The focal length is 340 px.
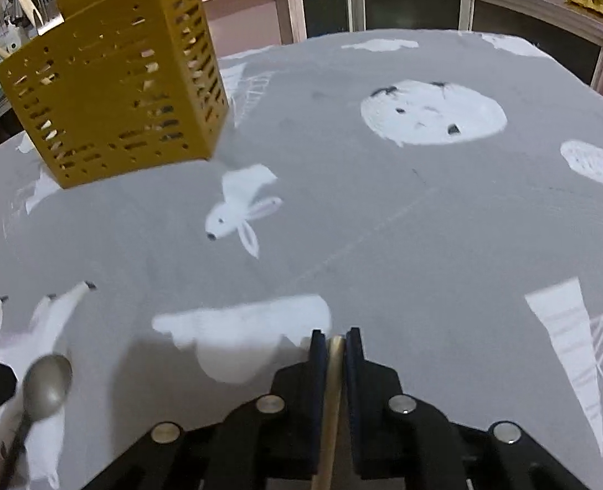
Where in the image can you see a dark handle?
(8,473)

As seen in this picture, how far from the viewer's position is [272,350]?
13.5 cm

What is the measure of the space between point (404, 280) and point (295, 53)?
0.889 ft

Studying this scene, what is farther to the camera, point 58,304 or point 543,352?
point 58,304

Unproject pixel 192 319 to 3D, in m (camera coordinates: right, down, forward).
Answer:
(-0.050, 0.034, 0.149)

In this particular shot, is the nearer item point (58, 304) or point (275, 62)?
point (58, 304)

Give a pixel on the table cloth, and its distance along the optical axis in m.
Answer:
(443, 230), 0.159 m

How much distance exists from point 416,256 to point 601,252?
0.11 meters

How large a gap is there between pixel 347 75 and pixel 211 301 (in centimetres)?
22.2

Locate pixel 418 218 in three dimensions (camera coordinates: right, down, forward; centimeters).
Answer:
(5.9, -1.3, 16.5)

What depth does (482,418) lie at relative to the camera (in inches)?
4.04

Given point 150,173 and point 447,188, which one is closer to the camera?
point 447,188

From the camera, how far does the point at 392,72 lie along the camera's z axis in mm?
267

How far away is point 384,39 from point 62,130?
0.33 meters

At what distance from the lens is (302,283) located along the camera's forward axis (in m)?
0.15

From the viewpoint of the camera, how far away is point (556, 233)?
0.15 m

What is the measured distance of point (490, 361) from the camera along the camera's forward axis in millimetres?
116

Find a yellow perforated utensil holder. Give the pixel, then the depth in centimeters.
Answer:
(116, 86), 17.9 centimeters

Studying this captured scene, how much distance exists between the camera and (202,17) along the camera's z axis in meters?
0.20

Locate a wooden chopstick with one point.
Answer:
(326, 439)

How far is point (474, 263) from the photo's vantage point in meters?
0.14
